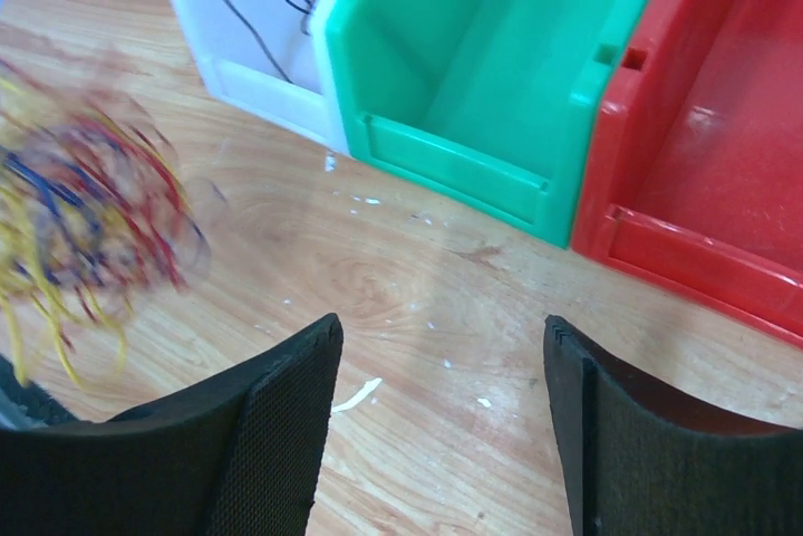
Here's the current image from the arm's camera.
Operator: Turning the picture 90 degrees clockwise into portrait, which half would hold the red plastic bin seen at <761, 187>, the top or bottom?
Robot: Bottom.
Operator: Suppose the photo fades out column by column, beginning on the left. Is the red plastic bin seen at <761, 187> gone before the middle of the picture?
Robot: No.
